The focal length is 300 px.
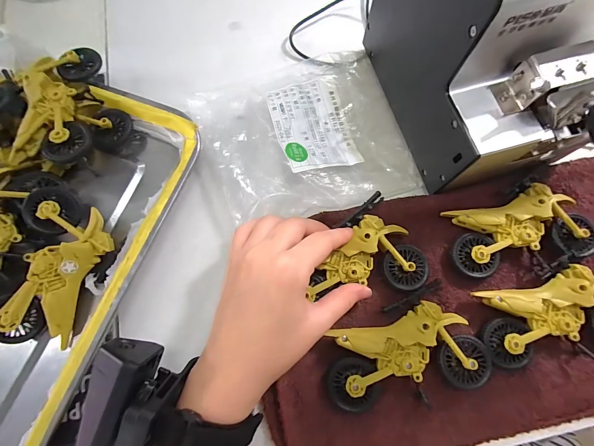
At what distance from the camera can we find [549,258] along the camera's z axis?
244mm

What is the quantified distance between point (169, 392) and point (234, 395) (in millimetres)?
38

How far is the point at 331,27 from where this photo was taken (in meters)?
0.330

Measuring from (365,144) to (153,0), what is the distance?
0.971 feet

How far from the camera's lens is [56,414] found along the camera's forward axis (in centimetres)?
20.5

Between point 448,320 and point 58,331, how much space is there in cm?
29.8

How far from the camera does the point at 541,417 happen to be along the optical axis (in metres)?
0.219

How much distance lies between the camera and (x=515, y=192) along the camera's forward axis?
25.6 cm

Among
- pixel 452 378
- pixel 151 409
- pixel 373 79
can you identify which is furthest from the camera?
pixel 373 79

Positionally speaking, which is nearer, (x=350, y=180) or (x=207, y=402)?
(x=207, y=402)

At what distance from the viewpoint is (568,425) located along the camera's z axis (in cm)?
22.3

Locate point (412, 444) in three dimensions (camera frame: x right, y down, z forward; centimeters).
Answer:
(8.4, 16.0, 21.5)

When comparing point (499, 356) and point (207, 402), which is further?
point (499, 356)

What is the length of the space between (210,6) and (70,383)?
1.268 ft

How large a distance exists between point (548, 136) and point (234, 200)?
235mm

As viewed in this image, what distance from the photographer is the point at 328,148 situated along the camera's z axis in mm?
277

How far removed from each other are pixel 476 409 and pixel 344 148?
233 millimetres

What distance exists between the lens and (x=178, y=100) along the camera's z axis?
0.930 ft

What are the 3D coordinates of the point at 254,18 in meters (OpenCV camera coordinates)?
(-0.047, -0.229, 0.335)

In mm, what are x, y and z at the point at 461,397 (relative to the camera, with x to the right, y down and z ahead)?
(122, 129, 221)

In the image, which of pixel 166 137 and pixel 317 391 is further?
pixel 166 137

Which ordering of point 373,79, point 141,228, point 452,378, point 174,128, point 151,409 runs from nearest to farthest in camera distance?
1. point 151,409
2. point 452,378
3. point 141,228
4. point 174,128
5. point 373,79

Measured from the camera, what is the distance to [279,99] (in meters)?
0.287
